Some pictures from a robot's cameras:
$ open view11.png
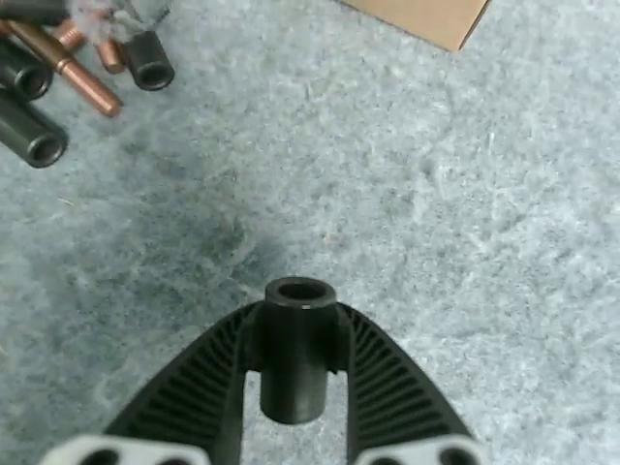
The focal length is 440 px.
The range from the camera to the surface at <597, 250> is 0.200 m.
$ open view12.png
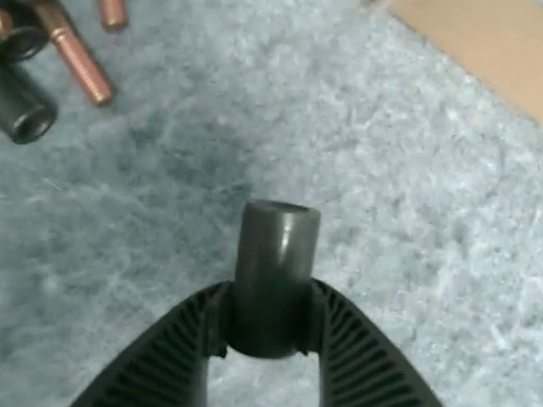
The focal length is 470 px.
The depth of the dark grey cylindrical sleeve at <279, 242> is 0.110 m.
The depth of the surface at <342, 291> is 0.176 m.
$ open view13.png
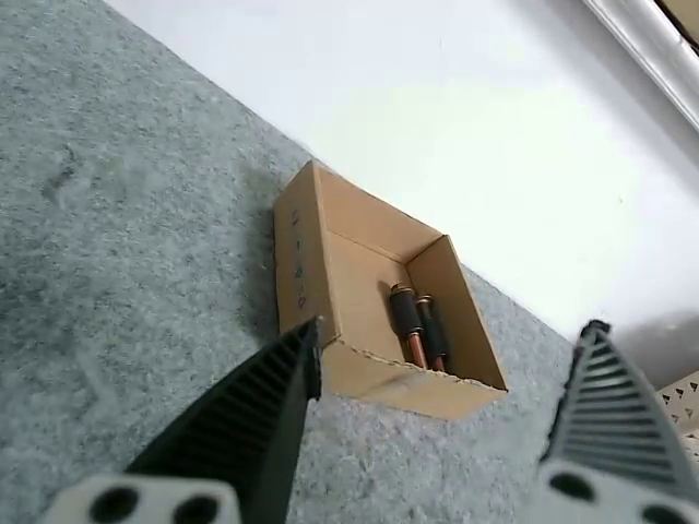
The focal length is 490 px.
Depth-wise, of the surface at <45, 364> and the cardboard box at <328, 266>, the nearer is the surface at <45, 364>.
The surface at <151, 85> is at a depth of 0.367 m.
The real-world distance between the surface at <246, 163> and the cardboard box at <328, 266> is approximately 0.149 m.
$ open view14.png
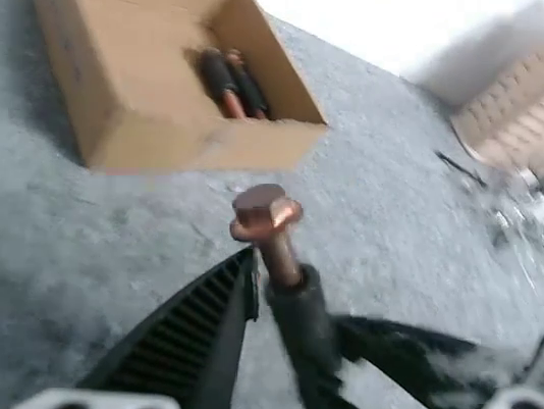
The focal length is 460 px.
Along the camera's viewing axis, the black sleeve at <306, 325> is 0.133 m out.
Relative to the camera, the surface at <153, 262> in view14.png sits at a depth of 0.234 m.
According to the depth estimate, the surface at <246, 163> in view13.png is 0.386 m from the camera.
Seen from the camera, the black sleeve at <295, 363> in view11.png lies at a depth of 0.110 m.
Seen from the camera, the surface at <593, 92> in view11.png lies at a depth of 0.227 m.
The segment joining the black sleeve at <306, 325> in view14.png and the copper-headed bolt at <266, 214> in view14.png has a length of 0.039 m.
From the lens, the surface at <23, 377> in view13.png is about 0.192 m away.
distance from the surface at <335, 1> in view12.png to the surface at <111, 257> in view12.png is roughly 0.141 m
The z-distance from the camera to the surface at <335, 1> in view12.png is 0.205 m.
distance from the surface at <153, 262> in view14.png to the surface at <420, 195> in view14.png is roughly 0.286 m
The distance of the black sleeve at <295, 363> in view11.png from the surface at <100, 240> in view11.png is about 0.110 m.
